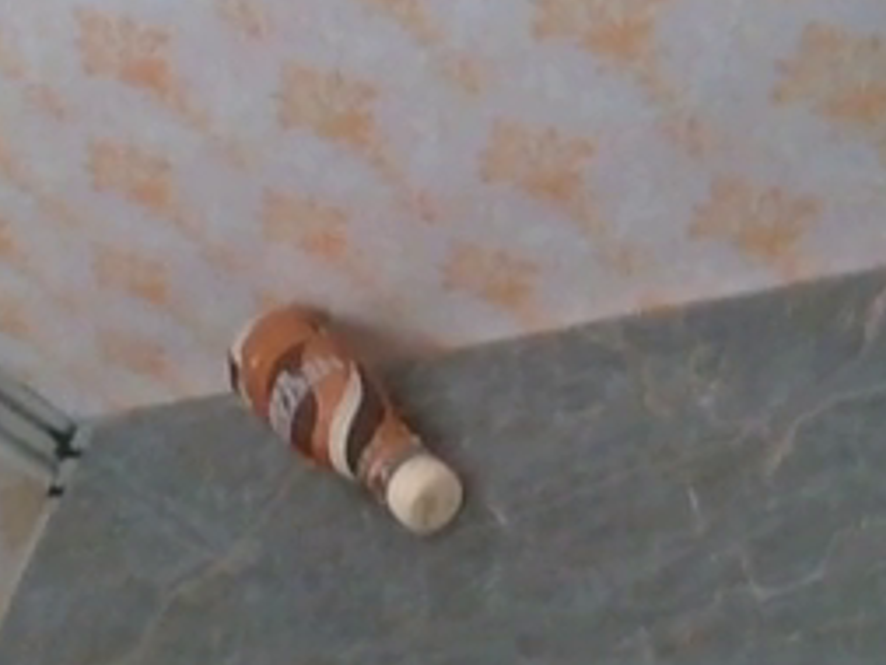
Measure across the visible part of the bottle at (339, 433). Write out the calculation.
Actual span ≈ 4.6 cm
Edge pixels: (313, 460), (379, 393)
Span in pixels = √((379 - 313)² + (460 - 393)²) = 94 px
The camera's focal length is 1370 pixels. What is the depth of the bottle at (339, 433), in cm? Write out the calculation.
Distance = focal length × actual span / span in pixels = 1370 × 4.6 / 94 = 67.0 cm
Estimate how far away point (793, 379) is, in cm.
56.3
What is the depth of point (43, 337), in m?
0.86
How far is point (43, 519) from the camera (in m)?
0.89
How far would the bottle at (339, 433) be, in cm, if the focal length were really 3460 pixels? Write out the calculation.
Distance = focal length × actual span / span in pixels = 3460 × 4.6 / 94 = 169.3 cm
